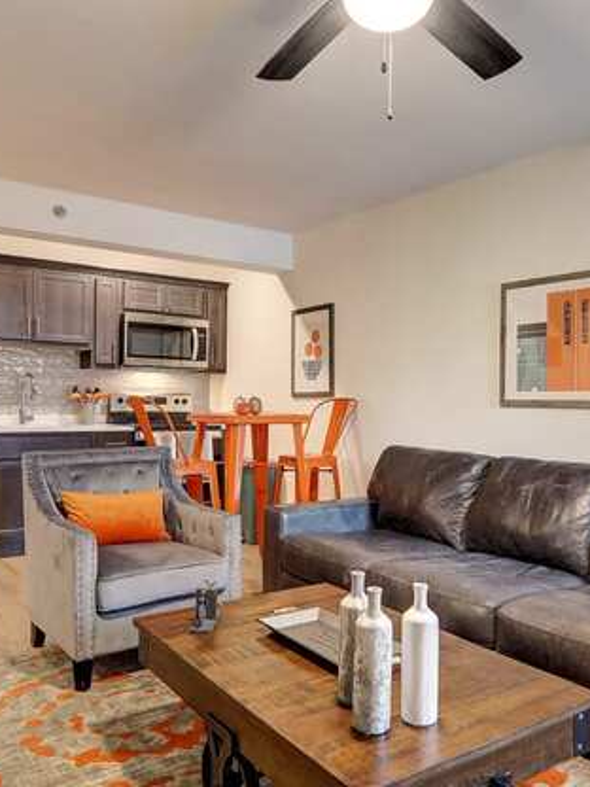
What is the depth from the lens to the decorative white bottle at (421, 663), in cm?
142.3
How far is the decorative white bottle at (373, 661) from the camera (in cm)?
138.0
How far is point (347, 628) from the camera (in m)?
1.520
